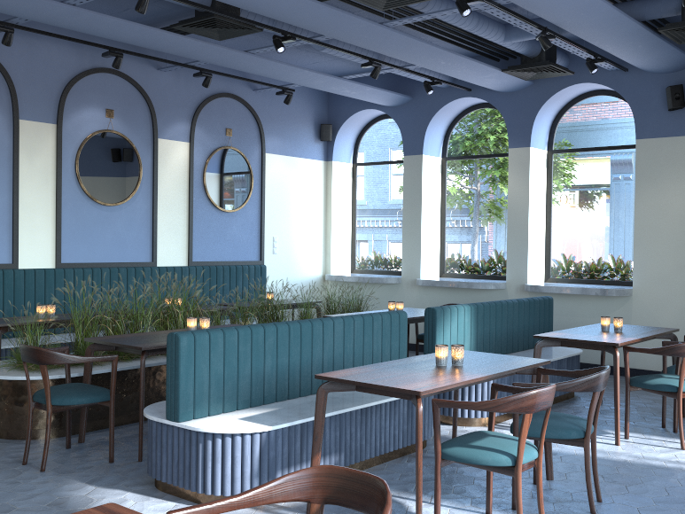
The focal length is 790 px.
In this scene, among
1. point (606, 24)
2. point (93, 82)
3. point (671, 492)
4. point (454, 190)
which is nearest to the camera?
point (671, 492)

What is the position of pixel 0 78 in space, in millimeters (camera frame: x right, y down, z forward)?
(-3428, -1790, 7927)

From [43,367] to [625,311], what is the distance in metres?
6.43

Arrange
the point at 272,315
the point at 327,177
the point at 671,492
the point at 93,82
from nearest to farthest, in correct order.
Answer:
the point at 671,492, the point at 272,315, the point at 93,82, the point at 327,177

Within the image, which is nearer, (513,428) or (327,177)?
(513,428)

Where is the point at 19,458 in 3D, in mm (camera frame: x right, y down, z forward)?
(-2152, 1342, 5256)

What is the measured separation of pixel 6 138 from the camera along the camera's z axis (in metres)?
7.99

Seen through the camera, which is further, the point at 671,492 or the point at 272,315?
the point at 272,315

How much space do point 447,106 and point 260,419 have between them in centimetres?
693

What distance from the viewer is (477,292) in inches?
398

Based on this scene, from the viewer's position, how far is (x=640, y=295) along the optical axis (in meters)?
8.77

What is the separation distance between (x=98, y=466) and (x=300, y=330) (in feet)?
5.15

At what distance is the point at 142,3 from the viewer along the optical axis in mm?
6223

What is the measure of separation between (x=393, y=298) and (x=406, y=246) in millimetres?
754

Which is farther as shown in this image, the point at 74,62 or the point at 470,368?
the point at 74,62

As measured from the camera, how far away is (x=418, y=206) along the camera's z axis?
1069cm

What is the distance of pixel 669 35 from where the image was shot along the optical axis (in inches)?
278

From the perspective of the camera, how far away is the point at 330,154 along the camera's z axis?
11.7 m

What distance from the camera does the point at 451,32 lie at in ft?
28.2

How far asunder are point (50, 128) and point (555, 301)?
19.9 ft

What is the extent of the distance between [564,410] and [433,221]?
173 inches

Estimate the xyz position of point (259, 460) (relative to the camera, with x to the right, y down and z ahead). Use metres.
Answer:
(-0.46, 1.12, 4.33)

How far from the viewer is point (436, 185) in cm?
1093
